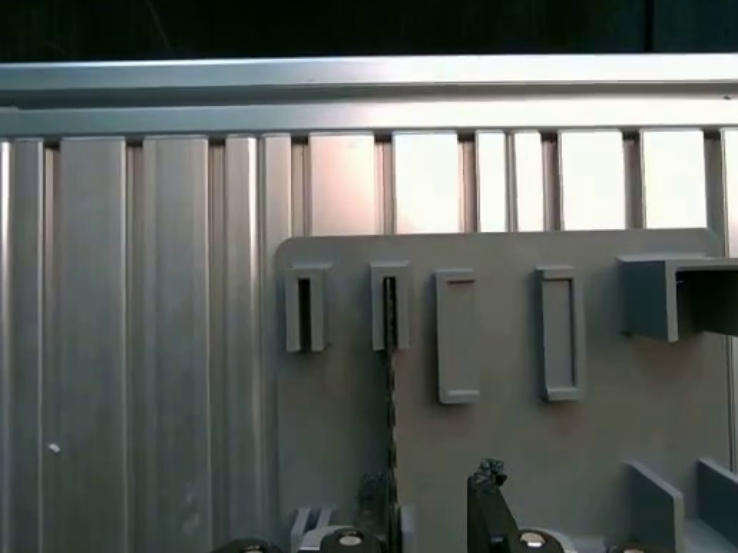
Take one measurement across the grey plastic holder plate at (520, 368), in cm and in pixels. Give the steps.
Real size: about 21.0 cm
Edge pixels: (278, 414), (729, 404)
Size in pixels = sqrt((729 - 278)^2 + (414 - 404)^2) = 451 px
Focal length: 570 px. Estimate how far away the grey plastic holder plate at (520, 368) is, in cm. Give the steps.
Distance from the camera = focal length * real size / size in pixels = 570 * 21.0 / 451 = 26.5 cm
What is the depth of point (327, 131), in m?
0.27
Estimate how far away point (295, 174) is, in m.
0.27
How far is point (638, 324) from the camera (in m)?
0.25
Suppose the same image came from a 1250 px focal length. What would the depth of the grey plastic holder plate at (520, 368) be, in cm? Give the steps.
Distance from the camera = focal length * real size / size in pixels = 1250 * 21.0 / 451 = 58.2 cm
